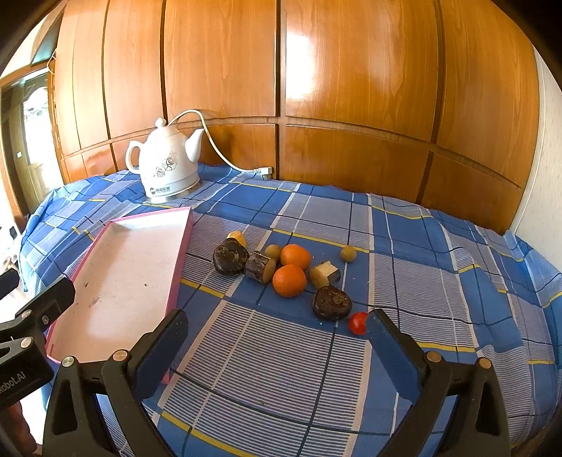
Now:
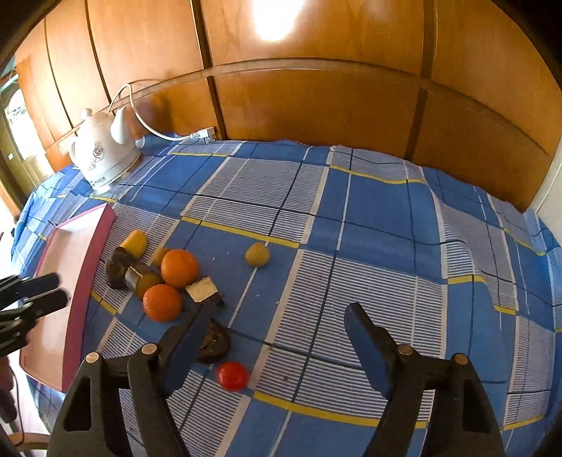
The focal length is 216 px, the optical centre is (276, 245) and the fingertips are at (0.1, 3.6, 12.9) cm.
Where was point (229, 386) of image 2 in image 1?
[363, 327]
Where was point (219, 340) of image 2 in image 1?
[347, 300]
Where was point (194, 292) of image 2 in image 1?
[322, 269]
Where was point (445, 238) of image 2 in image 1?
[452, 247]
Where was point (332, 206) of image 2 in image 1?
[381, 230]
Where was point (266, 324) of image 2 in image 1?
[366, 294]
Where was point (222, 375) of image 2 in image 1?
[357, 321]
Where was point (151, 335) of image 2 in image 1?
[274, 310]
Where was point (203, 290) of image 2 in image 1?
[328, 268]
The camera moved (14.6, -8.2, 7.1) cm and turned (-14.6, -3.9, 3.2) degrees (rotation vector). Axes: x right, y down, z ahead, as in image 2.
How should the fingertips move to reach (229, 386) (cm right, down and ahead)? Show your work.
Same point in image 1: (363, 327)
Lens distortion: too large to triangulate
Depth ≈ 14.0 cm
Right of the camera ≈ -3.6 cm
Down from the camera ≈ 11.0 cm
From the fingertips = (right, down, depth) − fingertips = (-3.6, 11.0, 14.0) − (0.1, 3.6, 12.9) = (-3.7, 7.4, 1.1) cm
Between the fingers? no
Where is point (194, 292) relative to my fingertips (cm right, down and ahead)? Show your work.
Same point in image 1: (322, 269)
Lens distortion: small
Without the rotation = (322, 269) rotated by (14.6, 3.9, -3.2) degrees = (338, 210)
Parallax in x = 338 − 194 = 144 px
Pixels from centre = 338 − 276 = 62 px
Depth = (focal length × move right − pixels from centre × move ahead) ÷ parallax = (216 × 14.6 − 62 × 7.1) ÷ 144 = (3153.6 − 440.2) ÷ 144 = 2713.4 ÷ 144 = 18.8 cm
Right of the camera ≈ -7.6 cm
Down from the camera ≈ 4.3 cm
From the fingertips = (right, down, depth) − fingertips = (-7.6, 4.3, 18.8) − (0.1, 3.6, 12.9) = (-7.7, 0.7, 5.9) cm
Between the fingers? no
